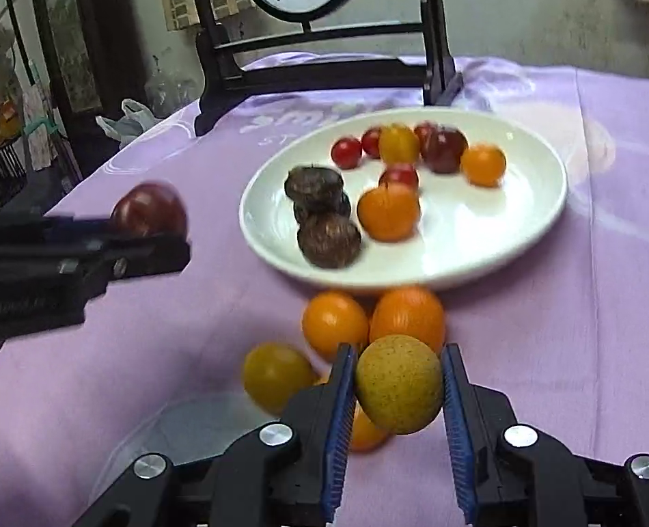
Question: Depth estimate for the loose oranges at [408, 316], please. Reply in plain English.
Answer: The camera is 20.7 centimetres from the loose oranges at [408, 316].

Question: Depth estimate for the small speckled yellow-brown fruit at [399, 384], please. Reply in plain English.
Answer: The camera is 10.3 centimetres from the small speckled yellow-brown fruit at [399, 384].

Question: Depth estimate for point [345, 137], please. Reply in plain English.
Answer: The camera is 38.5 centimetres from point [345, 137].

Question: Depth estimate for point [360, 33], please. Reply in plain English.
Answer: The camera is 45.1 centimetres from point [360, 33].

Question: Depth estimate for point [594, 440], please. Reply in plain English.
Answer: The camera is 16.0 centimetres from point [594, 440].

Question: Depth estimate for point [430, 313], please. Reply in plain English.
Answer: The camera is 20.8 centimetres from point [430, 313].

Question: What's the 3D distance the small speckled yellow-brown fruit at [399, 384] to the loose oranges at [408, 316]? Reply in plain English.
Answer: 10.7 centimetres or so.

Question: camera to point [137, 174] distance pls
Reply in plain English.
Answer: That's 51.3 centimetres.

